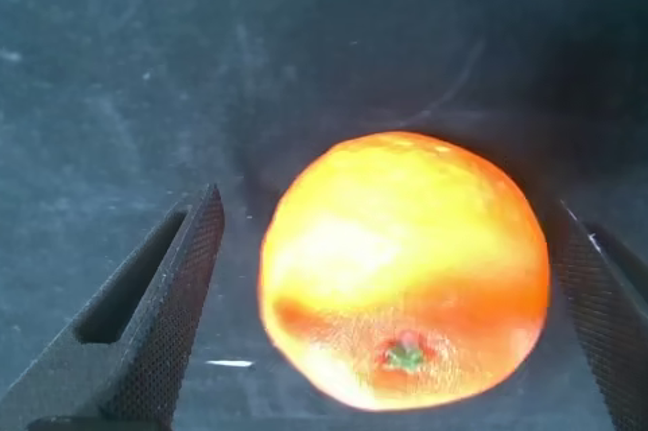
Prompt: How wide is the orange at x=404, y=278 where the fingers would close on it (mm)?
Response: Around 65 millimetres across.

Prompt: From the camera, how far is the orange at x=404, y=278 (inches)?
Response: I'd estimate 3.4 inches.

